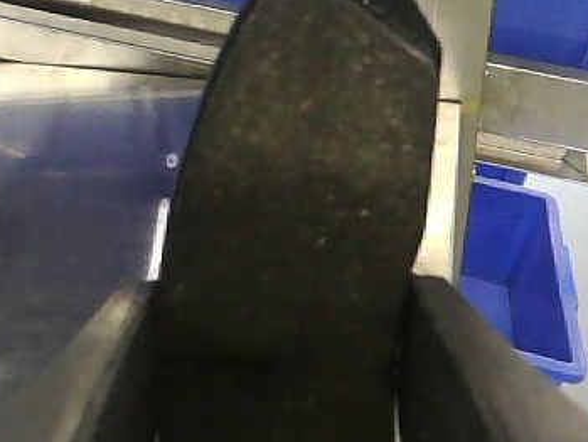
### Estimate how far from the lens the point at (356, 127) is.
Somewhere near 10.7 centimetres.

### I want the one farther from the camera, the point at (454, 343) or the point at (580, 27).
It's the point at (580, 27).

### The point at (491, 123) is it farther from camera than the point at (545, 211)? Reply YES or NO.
NO.

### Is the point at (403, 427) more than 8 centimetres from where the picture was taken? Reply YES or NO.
YES.

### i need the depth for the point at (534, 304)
135.2 centimetres or so.

